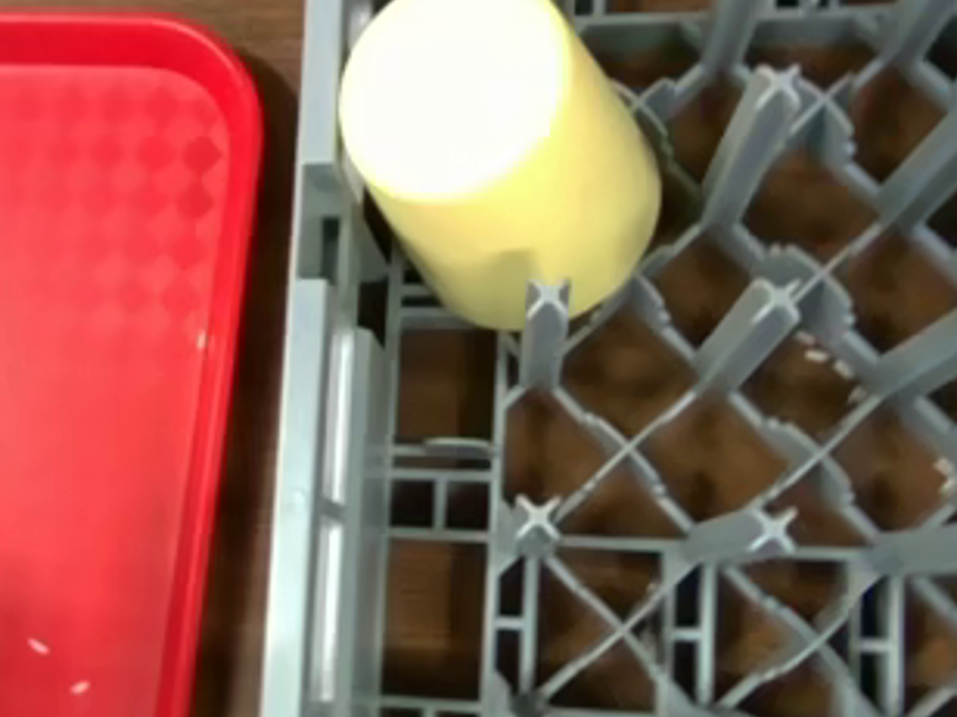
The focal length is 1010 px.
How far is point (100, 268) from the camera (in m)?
0.362
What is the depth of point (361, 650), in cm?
29.6
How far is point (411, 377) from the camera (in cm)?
33.1
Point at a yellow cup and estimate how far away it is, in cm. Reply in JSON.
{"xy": [486, 122], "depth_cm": 23.4}
